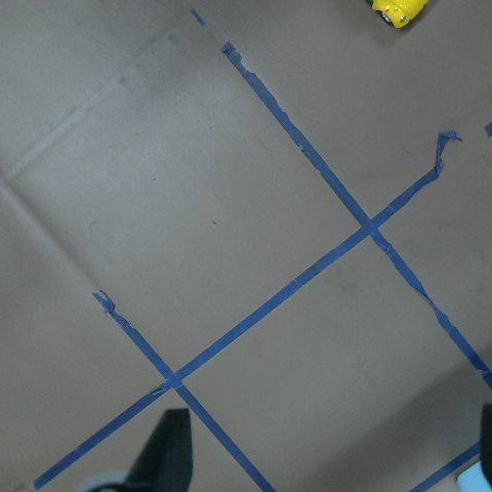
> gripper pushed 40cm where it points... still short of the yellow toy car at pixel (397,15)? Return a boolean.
False
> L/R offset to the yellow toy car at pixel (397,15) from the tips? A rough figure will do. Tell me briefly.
7cm right, roughly.
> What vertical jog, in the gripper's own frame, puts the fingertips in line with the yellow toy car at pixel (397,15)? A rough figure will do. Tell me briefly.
Estimate: 23cm up.
